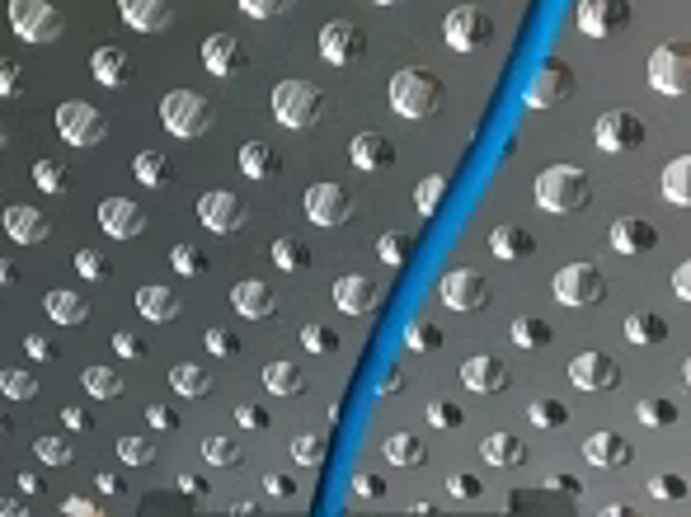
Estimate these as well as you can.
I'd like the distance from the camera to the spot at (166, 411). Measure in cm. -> Approximately 29.4 centimetres
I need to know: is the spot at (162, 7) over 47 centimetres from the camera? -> No
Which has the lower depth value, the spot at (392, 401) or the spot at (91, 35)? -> The spot at (91, 35)
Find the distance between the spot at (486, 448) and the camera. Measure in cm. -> Approximately 27.5 centimetres
